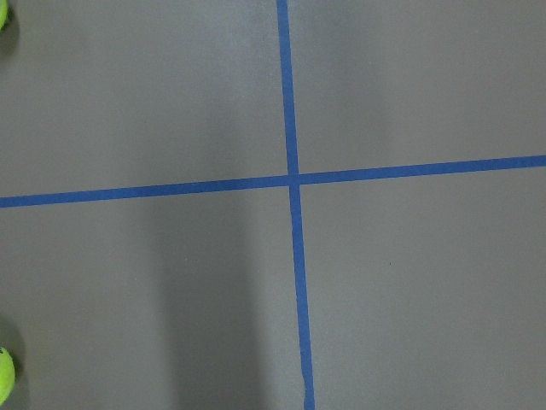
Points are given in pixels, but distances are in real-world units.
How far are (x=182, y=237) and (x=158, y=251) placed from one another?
0.091ft

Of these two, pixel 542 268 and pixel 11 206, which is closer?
pixel 542 268

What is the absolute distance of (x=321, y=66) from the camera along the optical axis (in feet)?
1.21

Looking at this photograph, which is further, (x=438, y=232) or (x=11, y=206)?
(x=11, y=206)

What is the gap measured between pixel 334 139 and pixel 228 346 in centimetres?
21.9

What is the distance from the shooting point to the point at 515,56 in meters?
0.36

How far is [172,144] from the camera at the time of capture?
377 millimetres

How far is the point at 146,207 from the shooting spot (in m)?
0.38

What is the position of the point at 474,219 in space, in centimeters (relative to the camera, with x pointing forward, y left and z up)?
(36.0, -18.5, -1.5)

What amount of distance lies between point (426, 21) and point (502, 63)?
80 millimetres

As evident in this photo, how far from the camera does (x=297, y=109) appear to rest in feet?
1.21

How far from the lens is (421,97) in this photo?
363mm

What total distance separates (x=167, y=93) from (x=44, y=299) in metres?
0.23

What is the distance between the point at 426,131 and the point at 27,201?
15.24 inches

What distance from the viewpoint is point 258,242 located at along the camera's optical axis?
0.37 metres

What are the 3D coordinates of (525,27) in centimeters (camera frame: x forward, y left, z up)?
(35.8, -23.1, 16.1)

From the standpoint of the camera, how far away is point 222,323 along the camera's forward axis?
0.37 meters

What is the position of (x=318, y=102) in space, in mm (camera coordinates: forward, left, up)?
(368, -43, 95)

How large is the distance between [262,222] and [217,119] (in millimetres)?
107

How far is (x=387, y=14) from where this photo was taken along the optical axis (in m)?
0.36
